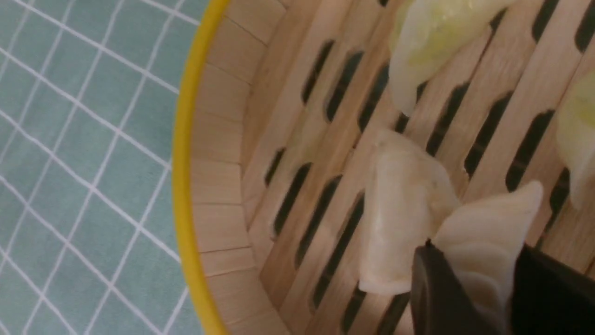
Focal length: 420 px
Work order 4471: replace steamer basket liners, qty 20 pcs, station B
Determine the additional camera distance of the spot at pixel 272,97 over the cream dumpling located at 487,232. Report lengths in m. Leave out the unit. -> 0.081
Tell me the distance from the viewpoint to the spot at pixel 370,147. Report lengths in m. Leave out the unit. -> 0.166
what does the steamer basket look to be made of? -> It looks like bamboo or wood.
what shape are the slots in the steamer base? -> They're elongated slots with rounded ends.
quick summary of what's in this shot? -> A dark gripper is holding a pale dumpling-like item over a round slatted steamer basket with a few more pale pieces in it, next to a green tiled surface.
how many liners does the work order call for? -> 20 pcs
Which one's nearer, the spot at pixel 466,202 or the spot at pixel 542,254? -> spot at pixel 542,254
